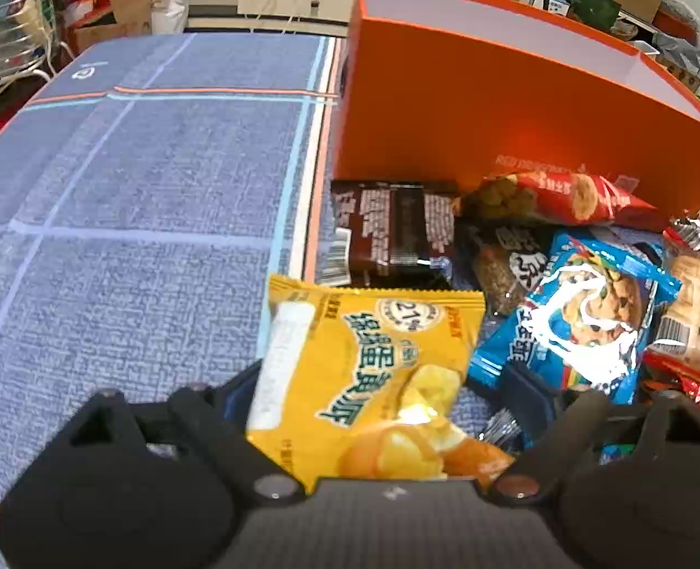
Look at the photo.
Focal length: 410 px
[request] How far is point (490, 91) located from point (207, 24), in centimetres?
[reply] 149.1
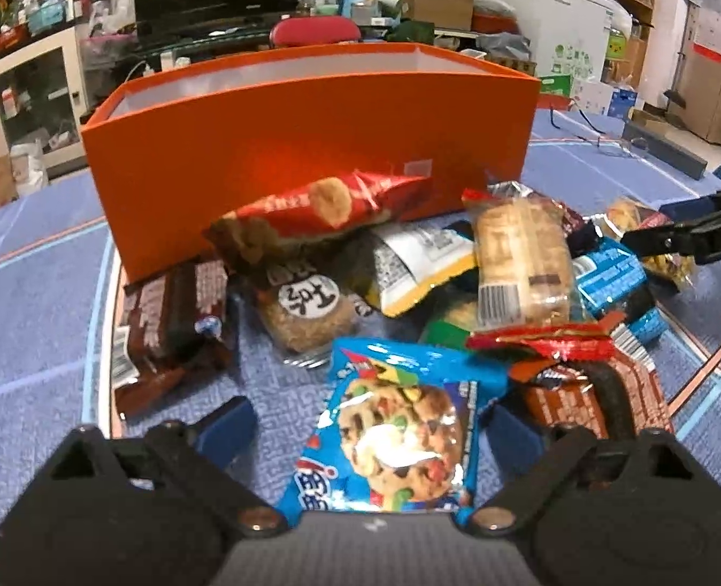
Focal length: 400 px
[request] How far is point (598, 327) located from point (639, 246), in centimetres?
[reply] 11.8
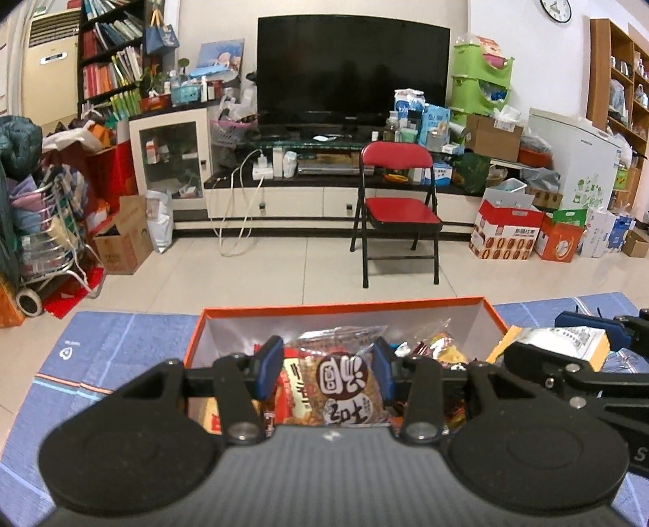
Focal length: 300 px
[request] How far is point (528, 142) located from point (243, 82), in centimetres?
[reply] 173.4
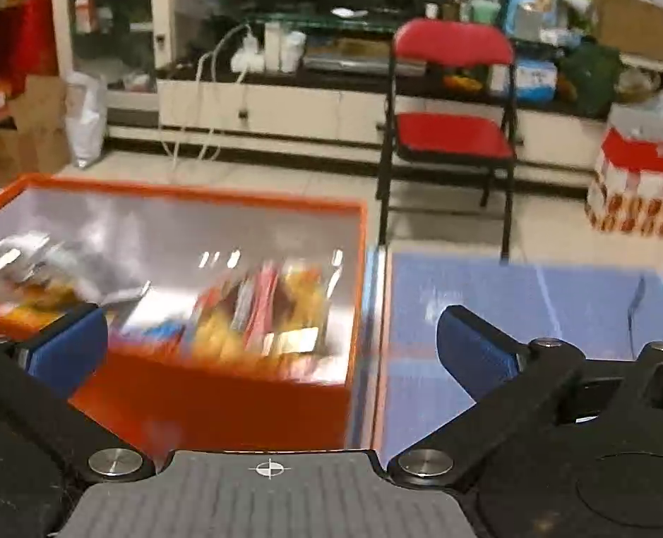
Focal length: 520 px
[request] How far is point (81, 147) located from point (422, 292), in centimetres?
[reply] 142.6
